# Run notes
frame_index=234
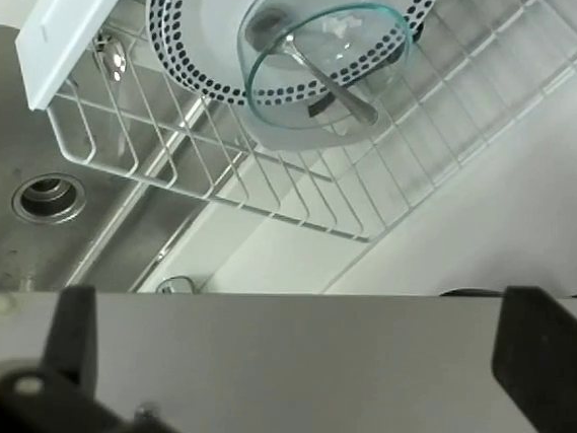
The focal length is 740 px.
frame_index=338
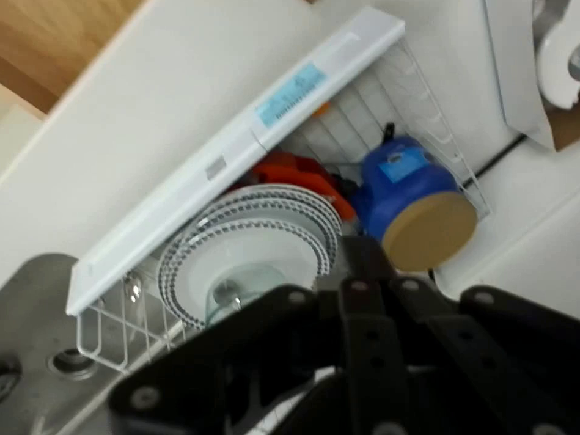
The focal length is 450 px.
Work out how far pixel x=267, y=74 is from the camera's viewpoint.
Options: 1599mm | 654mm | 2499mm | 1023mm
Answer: 654mm
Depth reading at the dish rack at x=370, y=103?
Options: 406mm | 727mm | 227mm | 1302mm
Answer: 727mm
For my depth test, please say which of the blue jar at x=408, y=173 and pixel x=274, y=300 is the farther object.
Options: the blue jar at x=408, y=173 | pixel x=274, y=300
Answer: the blue jar at x=408, y=173
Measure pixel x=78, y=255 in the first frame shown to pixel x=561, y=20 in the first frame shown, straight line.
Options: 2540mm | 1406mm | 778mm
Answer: 778mm
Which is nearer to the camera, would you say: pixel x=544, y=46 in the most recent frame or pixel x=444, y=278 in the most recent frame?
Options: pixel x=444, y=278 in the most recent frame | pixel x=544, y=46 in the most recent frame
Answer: pixel x=544, y=46 in the most recent frame
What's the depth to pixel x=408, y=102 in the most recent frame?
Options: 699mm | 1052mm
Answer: 699mm
